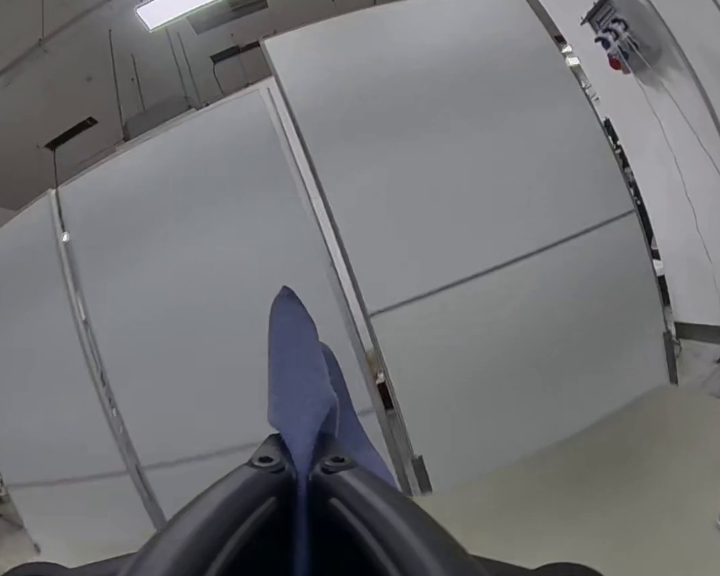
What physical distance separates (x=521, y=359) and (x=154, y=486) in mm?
1467

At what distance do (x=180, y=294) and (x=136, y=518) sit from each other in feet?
3.270

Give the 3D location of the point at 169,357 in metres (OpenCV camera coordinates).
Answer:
(-0.683, 0.256, 1.245)

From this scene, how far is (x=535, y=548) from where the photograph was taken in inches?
21.17

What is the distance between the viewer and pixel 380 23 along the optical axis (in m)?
1.281

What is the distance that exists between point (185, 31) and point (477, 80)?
5.539 meters

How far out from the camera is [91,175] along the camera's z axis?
4.084ft

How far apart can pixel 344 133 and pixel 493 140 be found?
54.2 centimetres

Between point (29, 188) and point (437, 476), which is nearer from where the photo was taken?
point (437, 476)

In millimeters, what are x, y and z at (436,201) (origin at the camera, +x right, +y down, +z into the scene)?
(264, -292, 1269)

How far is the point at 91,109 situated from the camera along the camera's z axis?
509.6 cm

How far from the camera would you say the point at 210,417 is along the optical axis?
4.079 ft

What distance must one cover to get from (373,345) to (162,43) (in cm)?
598.9

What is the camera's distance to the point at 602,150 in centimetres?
130.5

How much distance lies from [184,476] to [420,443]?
889 millimetres

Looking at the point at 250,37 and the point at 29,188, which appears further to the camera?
the point at 29,188

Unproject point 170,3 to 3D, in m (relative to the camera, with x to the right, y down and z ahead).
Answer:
(-1.368, -2.228, 2.139)

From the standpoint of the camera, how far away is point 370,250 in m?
1.256

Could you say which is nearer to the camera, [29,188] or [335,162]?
[335,162]

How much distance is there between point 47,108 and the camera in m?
4.353

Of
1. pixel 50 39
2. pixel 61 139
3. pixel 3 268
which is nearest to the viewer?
pixel 3 268

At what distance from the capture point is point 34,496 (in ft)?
3.908

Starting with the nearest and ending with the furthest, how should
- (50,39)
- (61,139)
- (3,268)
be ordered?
(3,268) → (50,39) → (61,139)
